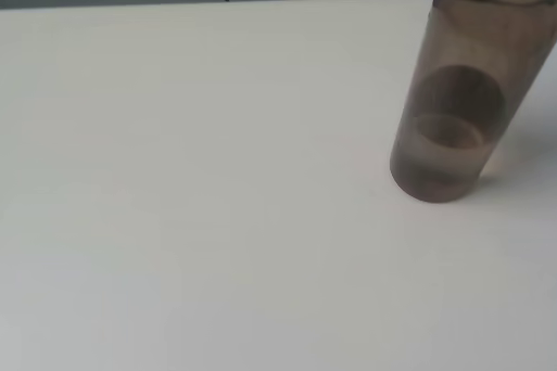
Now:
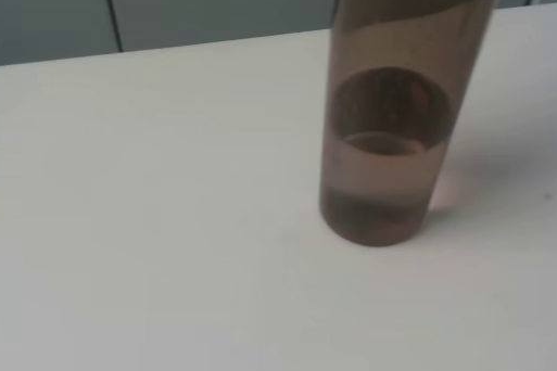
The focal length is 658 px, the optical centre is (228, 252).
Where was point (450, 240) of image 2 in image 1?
[491, 203]
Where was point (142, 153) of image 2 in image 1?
[248, 95]
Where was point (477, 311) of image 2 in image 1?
[501, 264]
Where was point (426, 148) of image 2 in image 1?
[483, 139]
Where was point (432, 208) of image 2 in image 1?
[482, 175]
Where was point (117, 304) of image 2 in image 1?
[224, 225]
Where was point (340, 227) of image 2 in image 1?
[404, 184]
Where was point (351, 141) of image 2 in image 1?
[426, 124]
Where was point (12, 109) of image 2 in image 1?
[142, 40]
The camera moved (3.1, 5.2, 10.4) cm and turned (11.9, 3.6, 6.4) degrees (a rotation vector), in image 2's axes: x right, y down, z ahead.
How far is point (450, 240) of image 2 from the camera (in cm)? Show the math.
Same point in image 1: (491, 203)
Lens distortion: small
With the camera's turn undone = (491, 203) rotated by (-11.9, -3.6, -6.4) degrees = (445, 313)
Parallax in y = 313 - 240 = 73 px
Pixels from centre = 313 - 252 = 61 px
Depth = (focal length * move down - pixels from centre * move ahead) / parallax = (658 * 5.2 - 61 * 10.4) / 73 = (3421.6 - 634.4) / 73 = 2787.2 / 73 = 38.2 cm
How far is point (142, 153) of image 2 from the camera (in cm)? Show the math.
Same point in image 1: (248, 95)
Lens distortion: small
With the camera's turn undone = (248, 95) rotated by (-11.9, -3.6, -6.4) degrees = (197, 235)
Parallax in y = 235 - 153 = 82 px
Pixels from centre = 235 - 252 = -17 px
Depth = (focal length * move down - pixels from centre * move ahead) / parallax = (658 * 5.2 - (-17) * 10.4) / 82 = (3421.6 - (-176.8)) / 82 = 3598.4 / 82 = 43.9 cm
